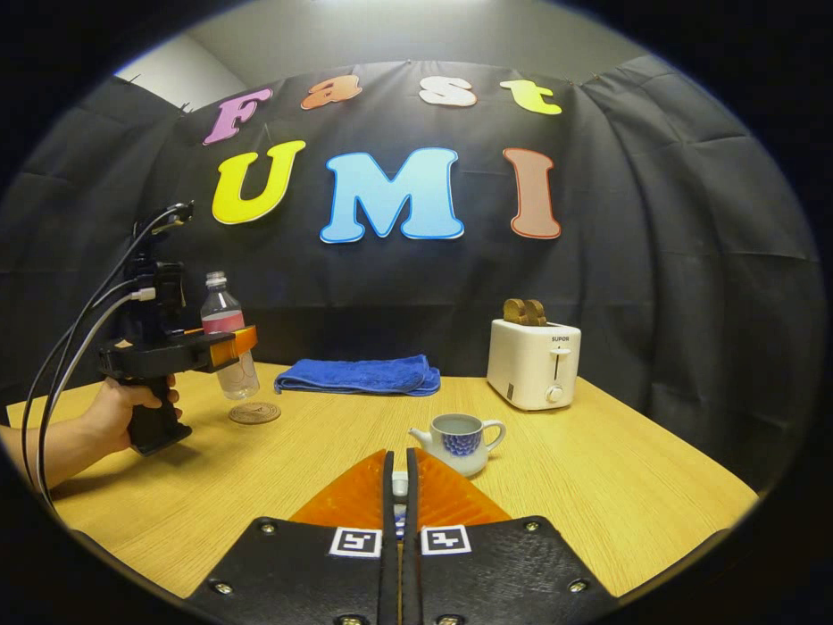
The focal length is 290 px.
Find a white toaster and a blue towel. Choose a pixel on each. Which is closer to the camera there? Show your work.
White toaster: at (532, 362), depth: about 44.5 cm
Blue towel: at (405, 376), depth: about 59.8 cm
Compare the depths: 44.5 < 59.8
Closer: white toaster
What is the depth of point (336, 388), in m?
0.574
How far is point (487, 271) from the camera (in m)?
0.672
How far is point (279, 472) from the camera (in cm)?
27.3
